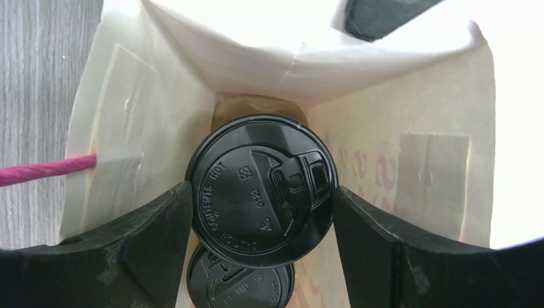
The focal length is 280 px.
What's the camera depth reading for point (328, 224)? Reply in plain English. About 148 mm.
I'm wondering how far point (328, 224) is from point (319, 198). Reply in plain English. That's roughly 15 mm.
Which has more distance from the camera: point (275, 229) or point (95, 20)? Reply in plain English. Point (95, 20) sits farther back.
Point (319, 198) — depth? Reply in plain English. Estimated at 147 mm.
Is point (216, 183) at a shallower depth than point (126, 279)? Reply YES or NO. NO.
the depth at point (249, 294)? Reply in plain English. Depth: 166 mm.
